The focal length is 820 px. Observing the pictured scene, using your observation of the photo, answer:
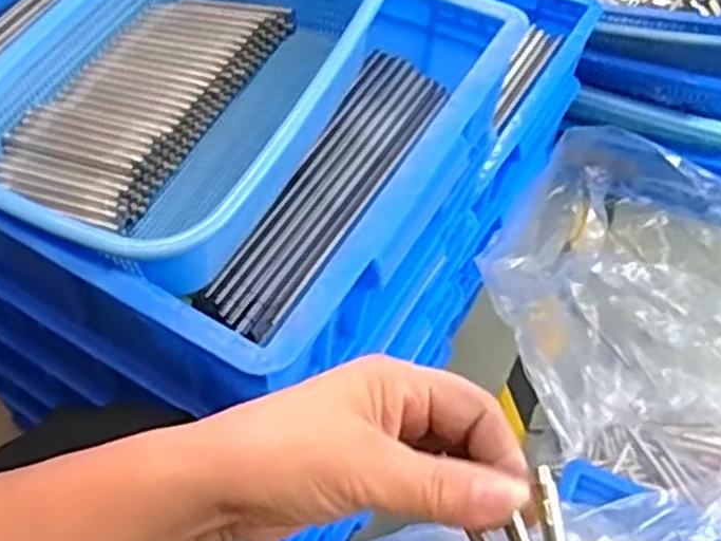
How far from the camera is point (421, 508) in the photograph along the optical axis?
0.305 metres

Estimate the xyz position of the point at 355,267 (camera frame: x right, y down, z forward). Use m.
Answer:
(-0.006, -0.002, 0.422)

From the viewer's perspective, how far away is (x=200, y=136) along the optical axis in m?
0.545

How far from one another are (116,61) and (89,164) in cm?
10.5

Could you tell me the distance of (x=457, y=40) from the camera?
0.566 m

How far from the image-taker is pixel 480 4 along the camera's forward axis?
1.801ft

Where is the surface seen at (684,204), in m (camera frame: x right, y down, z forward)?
(0.370, -0.080, 1.039)

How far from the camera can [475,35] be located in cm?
55.8

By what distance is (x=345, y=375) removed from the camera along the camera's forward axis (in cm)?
32.9

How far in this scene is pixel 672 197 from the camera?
103.7 cm

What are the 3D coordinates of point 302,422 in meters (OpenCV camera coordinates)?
(-0.024, 0.057, 0.314)

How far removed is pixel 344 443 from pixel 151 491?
0.076 meters

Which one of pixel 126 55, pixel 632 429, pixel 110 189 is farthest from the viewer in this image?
pixel 632 429

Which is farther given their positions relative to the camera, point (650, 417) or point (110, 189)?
point (650, 417)

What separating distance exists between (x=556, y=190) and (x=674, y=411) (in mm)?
271

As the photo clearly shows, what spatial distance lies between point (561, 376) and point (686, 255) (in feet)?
0.753

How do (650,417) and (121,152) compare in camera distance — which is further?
(650,417)

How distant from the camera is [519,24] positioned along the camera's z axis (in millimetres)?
534

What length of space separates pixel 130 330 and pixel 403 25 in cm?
27.5

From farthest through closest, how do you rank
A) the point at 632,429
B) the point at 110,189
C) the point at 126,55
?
1. the point at 632,429
2. the point at 126,55
3. the point at 110,189

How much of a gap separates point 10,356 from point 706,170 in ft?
2.621

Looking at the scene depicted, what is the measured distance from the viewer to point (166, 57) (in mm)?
561
